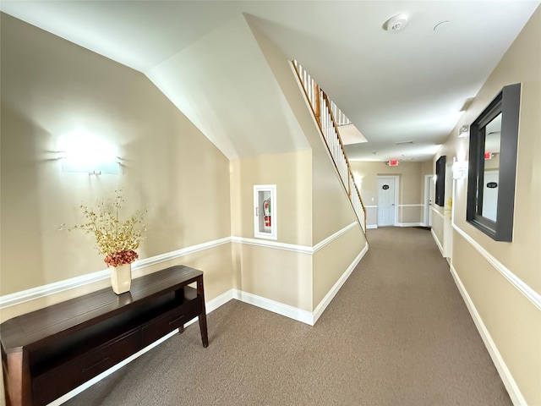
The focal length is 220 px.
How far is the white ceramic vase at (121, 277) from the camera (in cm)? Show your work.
Edge pixels: (120, 265), (120, 294)
Actual size ≈ 22.8 cm
Apparent size = 294 - 265 = 29 px
Depth = focal length * actual size / apparent size = 220 * 22.8 / 29 = 173.0 cm
